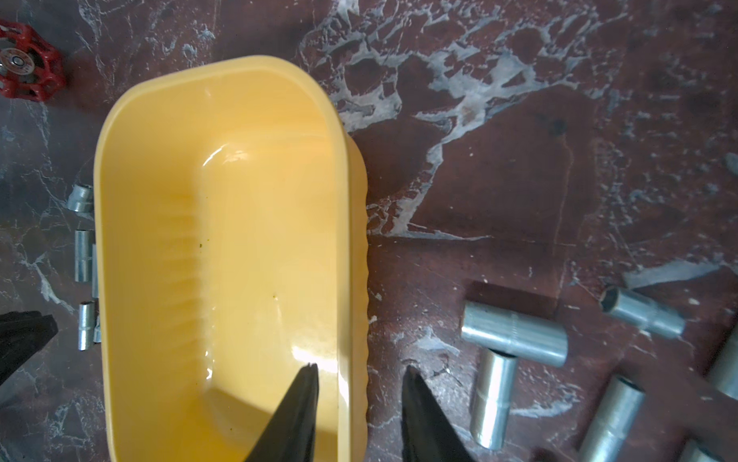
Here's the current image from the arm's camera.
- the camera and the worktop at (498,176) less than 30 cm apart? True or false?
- True
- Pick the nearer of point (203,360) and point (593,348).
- Point (593,348)
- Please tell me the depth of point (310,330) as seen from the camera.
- 18.8 cm
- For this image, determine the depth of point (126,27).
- 22.9 cm
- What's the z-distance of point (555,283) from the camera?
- 14.7 cm
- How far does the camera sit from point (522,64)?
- 14.4 cm
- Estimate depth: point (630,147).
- 13.4 cm
